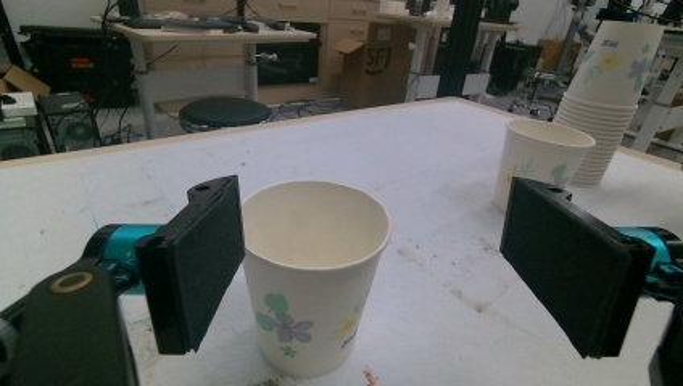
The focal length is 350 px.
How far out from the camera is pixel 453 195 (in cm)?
36.3

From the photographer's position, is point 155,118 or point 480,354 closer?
point 480,354

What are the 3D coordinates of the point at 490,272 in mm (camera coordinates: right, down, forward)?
(111, 60, 261)

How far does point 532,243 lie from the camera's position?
0.299 ft

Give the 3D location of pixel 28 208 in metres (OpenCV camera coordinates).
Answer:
(-0.255, 0.013, 0.282)

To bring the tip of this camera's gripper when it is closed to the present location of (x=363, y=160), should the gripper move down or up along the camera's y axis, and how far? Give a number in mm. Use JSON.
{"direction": "up", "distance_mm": 47}

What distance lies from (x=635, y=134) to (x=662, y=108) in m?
0.611

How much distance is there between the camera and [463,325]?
0.214 metres

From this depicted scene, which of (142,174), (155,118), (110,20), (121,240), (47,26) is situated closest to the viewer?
(121,240)

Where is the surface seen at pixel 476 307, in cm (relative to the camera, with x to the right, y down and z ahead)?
(8.8, 7.6, 22.9)

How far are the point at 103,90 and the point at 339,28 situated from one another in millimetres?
1717

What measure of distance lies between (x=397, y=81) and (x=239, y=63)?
1.224 meters

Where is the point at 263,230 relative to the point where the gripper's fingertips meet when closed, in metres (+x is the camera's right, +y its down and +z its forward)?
(-0.049, 0.012, 0.063)

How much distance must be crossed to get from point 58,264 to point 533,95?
378.1 centimetres

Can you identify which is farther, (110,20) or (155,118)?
(155,118)

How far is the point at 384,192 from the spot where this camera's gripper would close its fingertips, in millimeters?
246

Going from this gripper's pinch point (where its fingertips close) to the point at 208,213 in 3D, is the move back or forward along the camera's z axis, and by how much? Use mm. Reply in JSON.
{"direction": "back", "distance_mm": 35}

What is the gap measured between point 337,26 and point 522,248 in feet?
9.716

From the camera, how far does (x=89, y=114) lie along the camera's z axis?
1.413 metres

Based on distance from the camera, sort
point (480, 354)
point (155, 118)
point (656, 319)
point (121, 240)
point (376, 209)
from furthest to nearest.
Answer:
point (155, 118) > point (656, 319) > point (480, 354) > point (376, 209) > point (121, 240)

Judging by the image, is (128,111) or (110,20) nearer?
(110,20)

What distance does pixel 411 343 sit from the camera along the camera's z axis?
0.200 metres

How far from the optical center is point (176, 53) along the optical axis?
191.9 cm

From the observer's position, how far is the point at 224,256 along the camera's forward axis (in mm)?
86

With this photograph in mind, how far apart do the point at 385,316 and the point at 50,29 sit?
2.742m

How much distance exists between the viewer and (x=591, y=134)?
0.382 meters

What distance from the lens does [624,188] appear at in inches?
16.46
